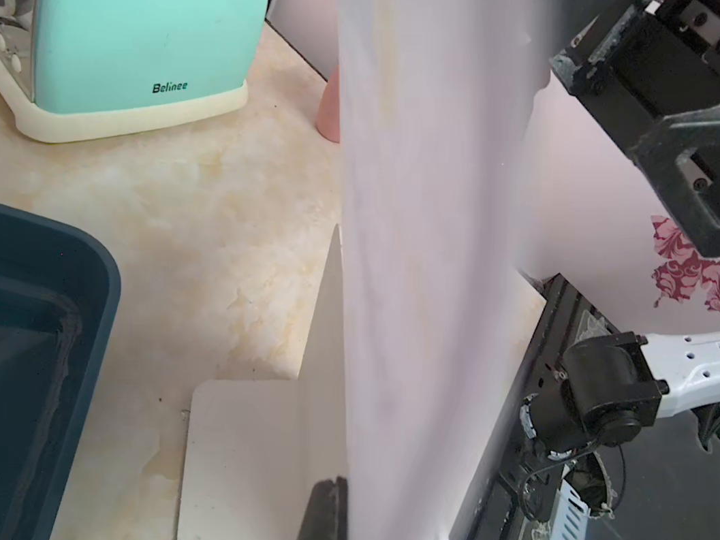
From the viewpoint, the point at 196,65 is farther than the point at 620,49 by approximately 25.5 centimeters.
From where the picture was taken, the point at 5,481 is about 28.5 centimeters away.
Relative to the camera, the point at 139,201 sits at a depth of 45.3 centimeters.
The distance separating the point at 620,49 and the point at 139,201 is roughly 42.2 centimeters.
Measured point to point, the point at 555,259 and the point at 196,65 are 62.7 centimeters apart.
